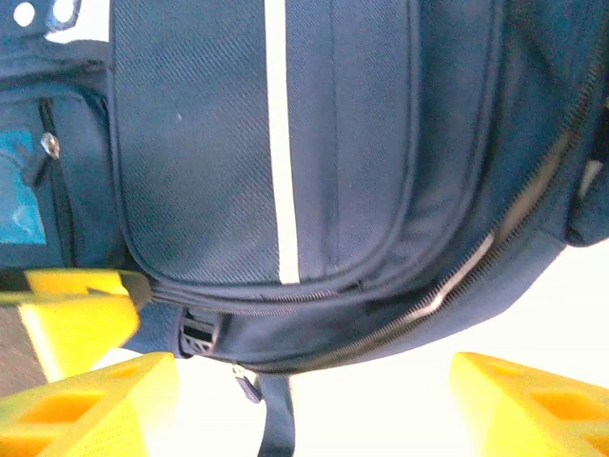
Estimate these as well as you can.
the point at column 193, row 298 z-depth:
20.6 cm
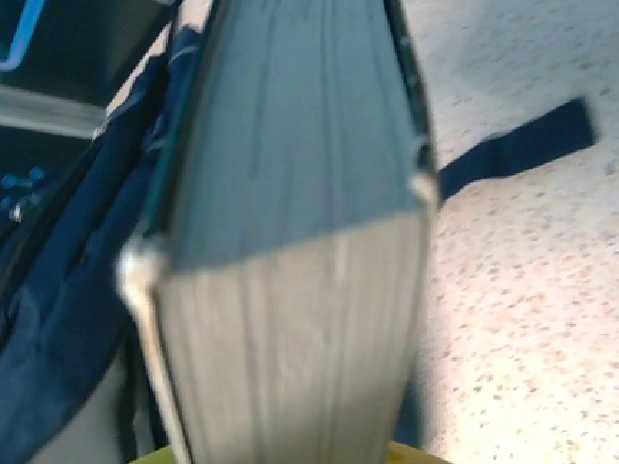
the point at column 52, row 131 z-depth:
89.5 cm
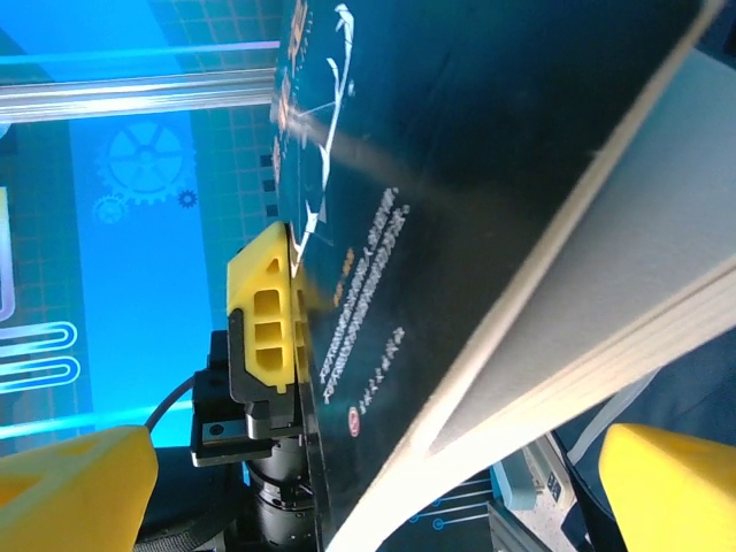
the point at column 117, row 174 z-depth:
72.4 cm
